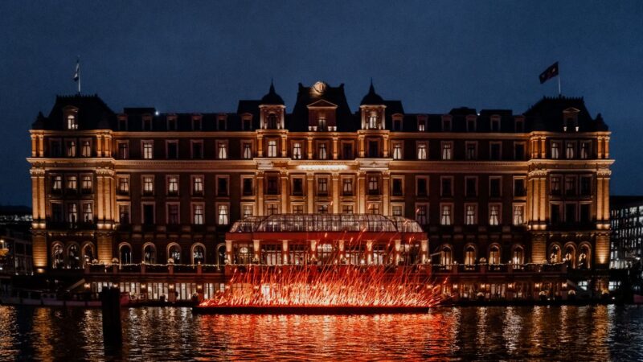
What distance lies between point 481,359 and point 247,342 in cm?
1652

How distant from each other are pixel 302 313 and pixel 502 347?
27517mm

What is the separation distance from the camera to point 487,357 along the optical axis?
49.6 metres

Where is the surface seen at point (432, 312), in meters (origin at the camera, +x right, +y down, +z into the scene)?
(11.37, 13.51, 79.94)

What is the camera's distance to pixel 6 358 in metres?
49.7

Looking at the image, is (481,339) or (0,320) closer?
(481,339)

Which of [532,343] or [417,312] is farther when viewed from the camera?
[417,312]

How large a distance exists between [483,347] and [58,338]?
31425 mm

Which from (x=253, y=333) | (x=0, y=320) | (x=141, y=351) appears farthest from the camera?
(x=0, y=320)

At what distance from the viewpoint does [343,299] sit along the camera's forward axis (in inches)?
3140

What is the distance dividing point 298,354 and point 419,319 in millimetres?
23970

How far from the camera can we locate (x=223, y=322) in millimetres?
68062

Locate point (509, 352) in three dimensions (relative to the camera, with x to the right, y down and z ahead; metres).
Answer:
(12.47, 11.36, 51.44)

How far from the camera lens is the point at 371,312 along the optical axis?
76.9m

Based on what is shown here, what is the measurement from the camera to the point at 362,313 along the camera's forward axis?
251ft

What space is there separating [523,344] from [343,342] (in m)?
12.7

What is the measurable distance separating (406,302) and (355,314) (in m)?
5.98

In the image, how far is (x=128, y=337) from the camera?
2301 inches

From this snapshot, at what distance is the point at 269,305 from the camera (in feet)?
255

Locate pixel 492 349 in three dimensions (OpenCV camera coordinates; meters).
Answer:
(11.60, 11.44, 52.81)

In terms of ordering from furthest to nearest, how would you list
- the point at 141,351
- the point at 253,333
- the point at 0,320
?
1. the point at 0,320
2. the point at 253,333
3. the point at 141,351

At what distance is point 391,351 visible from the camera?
51.1 metres

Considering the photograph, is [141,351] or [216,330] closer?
[141,351]
